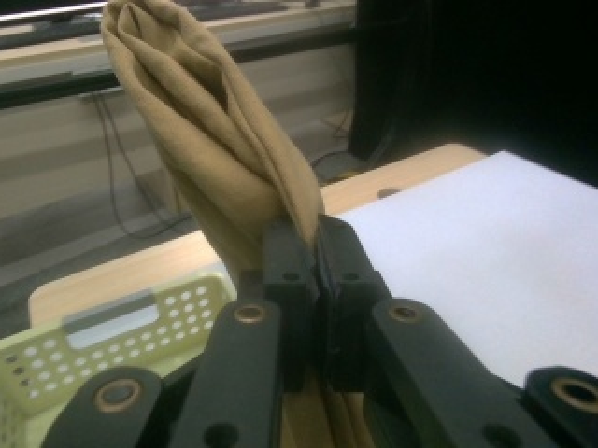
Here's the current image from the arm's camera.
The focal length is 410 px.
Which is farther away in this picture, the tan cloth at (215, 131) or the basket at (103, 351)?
the basket
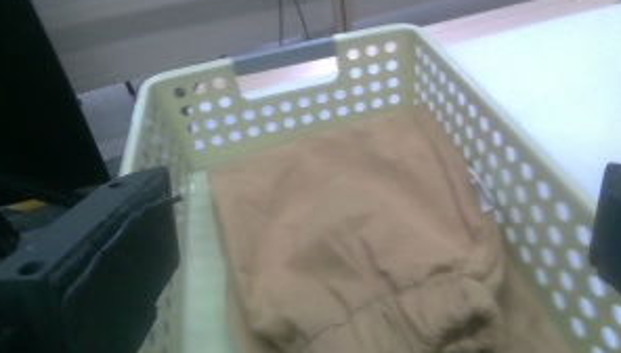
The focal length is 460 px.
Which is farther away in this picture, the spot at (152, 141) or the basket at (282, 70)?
the basket at (282, 70)
